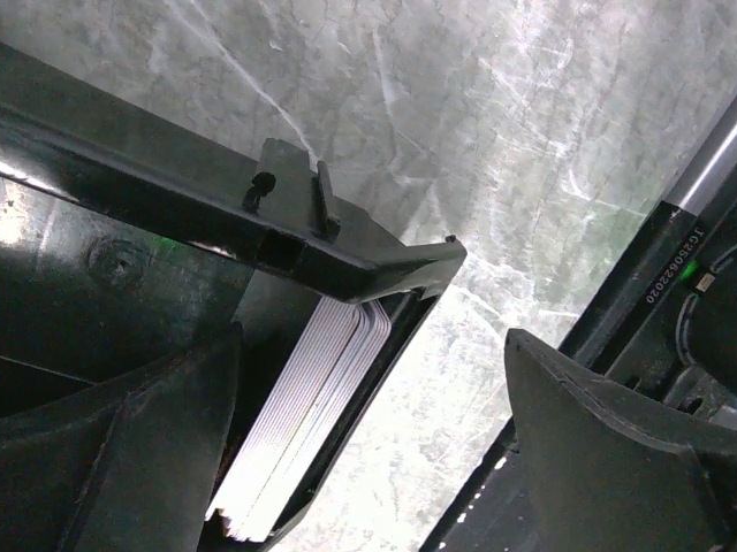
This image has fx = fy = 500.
Depth to pixel (298, 152), please. Answer in cm. A rough figure will do. Answer: Seen from the camera, pixel (298, 152) lies at a depth of 15 cm.
As seen in the photo, which lies farther from the camera: pixel (438, 446) or pixel (412, 73)? Answer: Depth comparison of pixel (438, 446) and pixel (412, 73): the farther is pixel (438, 446).
distance camera pixel (123, 506)
Answer in cm. A rough figure will do. Answer: Seen from the camera, pixel (123, 506) lies at a depth of 8 cm.
What's the distance between pixel (438, 446) and pixel (298, 152), in cm? A rough figure will do. Answer: Measured point to point, pixel (438, 446) and pixel (298, 152) are 14 cm apart.
Say which is nearer to the lens: pixel (222, 487) or pixel (597, 229). Answer: Pixel (222, 487) and pixel (597, 229) differ in depth, and the closer of them is pixel (222, 487).
How far back from the lens is pixel (73, 254), in cm? A rough figure will do. Answer: From the viewpoint of this photo, pixel (73, 254) is 16 cm away.
What's the distance between pixel (123, 506) and pixel (222, 487), in cm? A rough figure will do. Answer: Measured in 3D, the distance from pixel (123, 506) to pixel (222, 487) is 6 cm.
